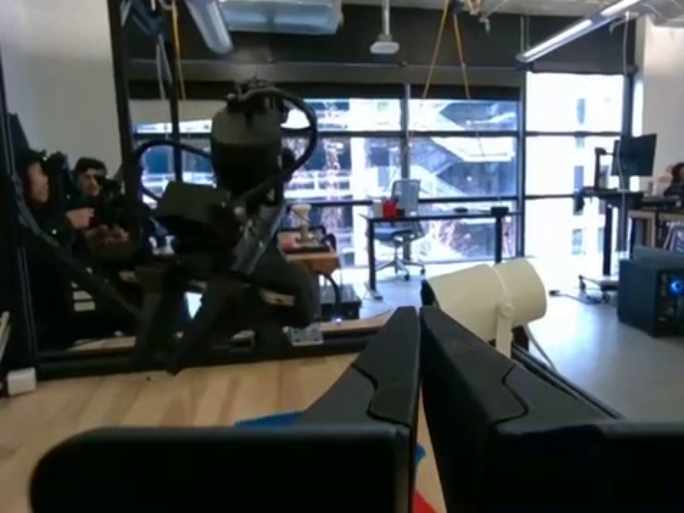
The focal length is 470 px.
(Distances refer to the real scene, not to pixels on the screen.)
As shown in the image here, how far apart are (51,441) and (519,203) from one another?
452.7 cm

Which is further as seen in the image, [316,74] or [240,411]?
[316,74]

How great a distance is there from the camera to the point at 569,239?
4587 mm

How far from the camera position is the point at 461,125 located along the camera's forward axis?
4401 mm

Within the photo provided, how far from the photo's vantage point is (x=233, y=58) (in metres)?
4.064

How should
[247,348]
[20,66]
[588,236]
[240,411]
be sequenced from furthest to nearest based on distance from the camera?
[588,236]
[20,66]
[247,348]
[240,411]

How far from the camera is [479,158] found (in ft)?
14.607

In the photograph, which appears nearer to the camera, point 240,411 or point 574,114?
point 240,411

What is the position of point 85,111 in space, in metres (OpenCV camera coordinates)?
(-1.827, -1.039, 3.481)

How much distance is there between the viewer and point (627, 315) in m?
3.182

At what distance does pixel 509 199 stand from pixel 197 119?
2.969 meters

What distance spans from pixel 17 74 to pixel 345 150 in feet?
8.184

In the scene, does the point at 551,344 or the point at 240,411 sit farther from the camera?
the point at 551,344

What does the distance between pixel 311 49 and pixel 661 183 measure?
3.119 m

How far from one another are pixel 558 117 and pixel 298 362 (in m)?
4.541

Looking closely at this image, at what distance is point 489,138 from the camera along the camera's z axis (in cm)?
443.3

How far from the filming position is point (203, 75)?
4.044 m

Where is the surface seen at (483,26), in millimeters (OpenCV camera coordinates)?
(1327, -2154, 4256)

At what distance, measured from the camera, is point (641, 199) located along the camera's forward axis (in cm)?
340.7

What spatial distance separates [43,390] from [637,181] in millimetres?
3987

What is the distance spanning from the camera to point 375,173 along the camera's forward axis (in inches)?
173.71

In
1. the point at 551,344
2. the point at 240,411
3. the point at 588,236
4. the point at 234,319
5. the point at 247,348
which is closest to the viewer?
the point at 234,319

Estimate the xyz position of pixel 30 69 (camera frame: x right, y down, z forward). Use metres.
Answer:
(-2.169, -1.308, 3.428)
